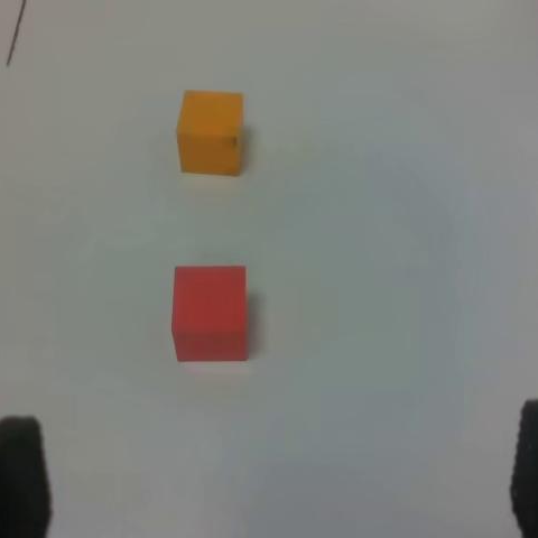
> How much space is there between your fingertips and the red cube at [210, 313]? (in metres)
Approx. 0.248 m.
